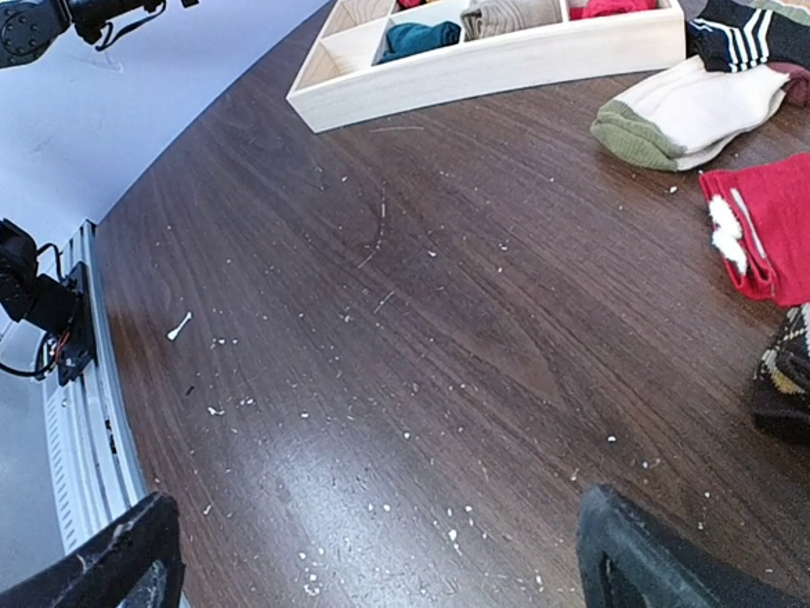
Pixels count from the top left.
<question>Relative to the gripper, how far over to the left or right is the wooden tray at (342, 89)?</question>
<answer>0.029 m left</answer>
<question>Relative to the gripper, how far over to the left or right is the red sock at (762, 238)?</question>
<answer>0.202 m right</answer>
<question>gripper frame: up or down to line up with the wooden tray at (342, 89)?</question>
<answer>up</answer>
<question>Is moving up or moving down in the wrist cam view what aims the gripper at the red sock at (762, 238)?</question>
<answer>up</answer>
